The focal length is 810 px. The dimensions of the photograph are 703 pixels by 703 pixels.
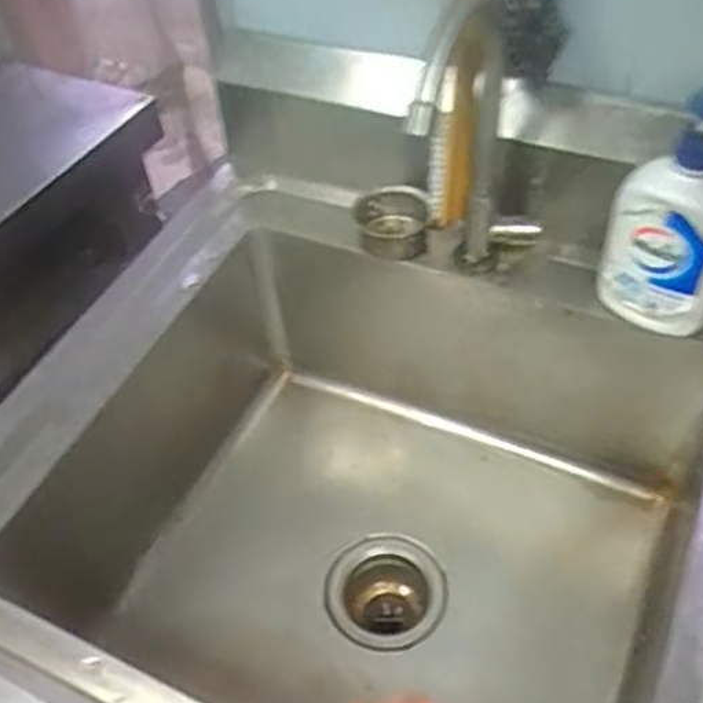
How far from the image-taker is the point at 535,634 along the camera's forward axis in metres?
0.724

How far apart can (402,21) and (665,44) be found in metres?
0.477

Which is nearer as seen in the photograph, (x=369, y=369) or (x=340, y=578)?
(x=340, y=578)

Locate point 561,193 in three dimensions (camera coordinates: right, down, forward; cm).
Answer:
(17.6, -13.2, 67.9)

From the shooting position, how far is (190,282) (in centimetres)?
71.9

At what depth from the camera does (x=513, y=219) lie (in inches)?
26.63

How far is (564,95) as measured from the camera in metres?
0.647

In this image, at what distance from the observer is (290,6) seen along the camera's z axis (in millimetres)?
839

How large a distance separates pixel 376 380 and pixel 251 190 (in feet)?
0.821

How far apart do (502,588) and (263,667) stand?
0.234 meters

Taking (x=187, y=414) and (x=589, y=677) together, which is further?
(x=187, y=414)

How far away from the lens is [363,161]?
0.858m

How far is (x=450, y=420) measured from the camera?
2.866ft

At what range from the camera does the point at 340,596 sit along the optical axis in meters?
0.752

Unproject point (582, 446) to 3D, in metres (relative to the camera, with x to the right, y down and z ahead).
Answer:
(0.230, 0.095, 0.807)

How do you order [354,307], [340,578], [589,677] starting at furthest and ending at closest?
[354,307] > [340,578] > [589,677]

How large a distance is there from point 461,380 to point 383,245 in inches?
7.26

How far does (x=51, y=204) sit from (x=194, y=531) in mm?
357

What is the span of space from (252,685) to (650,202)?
526mm

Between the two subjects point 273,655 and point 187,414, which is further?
point 187,414

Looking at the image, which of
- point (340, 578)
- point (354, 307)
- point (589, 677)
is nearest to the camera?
point (589, 677)

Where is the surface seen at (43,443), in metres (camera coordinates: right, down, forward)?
(-0.237, 0.071, 0.617)

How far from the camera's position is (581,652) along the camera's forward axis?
0.699m
